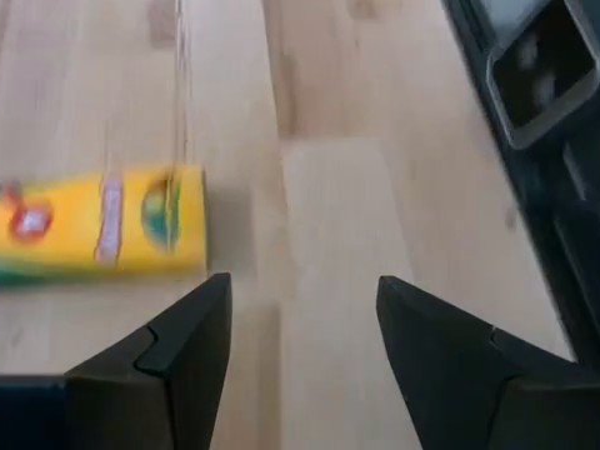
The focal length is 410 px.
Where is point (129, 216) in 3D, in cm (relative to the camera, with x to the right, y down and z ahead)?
(-6.1, -0.3, 14.1)

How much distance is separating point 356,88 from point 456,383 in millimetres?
150

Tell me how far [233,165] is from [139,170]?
39 mm

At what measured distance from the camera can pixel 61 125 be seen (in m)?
0.166

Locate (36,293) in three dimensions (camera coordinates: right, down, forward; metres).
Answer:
(-0.095, 0.025, 0.137)

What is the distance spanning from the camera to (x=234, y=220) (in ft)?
0.517

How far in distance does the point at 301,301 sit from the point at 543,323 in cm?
8.9

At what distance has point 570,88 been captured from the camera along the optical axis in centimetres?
14.7

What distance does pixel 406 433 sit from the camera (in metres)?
0.134

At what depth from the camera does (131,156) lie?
0.538 feet

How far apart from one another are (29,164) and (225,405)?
0.408 feet

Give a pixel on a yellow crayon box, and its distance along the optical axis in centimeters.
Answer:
(64, 231), 13.5 centimeters

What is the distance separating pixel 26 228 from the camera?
134 mm

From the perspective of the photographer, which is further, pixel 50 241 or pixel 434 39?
pixel 434 39

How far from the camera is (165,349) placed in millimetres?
65

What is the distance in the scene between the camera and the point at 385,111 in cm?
18.7

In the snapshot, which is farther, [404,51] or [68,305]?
[404,51]
